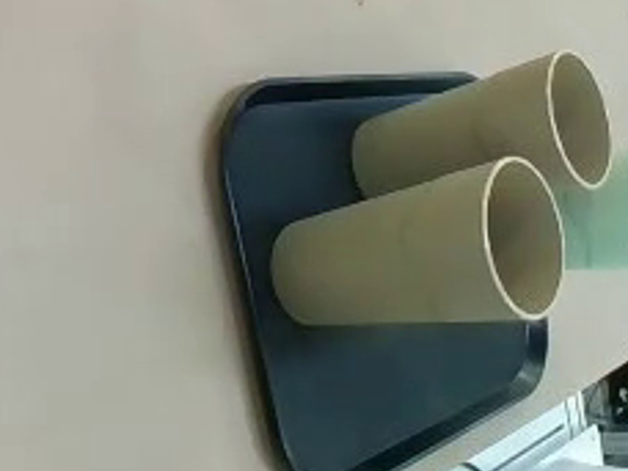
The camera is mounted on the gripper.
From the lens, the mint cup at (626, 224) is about 63.9 centimeters away.
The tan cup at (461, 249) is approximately 7.1 centimeters in width.
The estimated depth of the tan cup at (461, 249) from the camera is 49.5 centimeters.
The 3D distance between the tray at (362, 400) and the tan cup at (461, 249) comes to 18.8 centimeters.
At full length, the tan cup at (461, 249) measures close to 16.7 centimeters.
